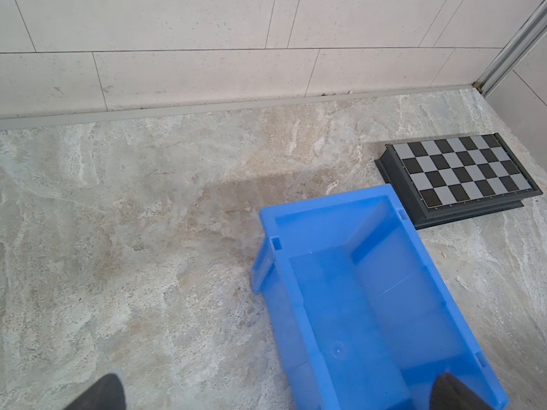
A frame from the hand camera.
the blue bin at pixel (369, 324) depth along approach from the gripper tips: 8.5 in
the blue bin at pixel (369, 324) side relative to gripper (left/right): Right
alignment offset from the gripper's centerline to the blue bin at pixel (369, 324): 4.0 in to the right, 8.6 in down
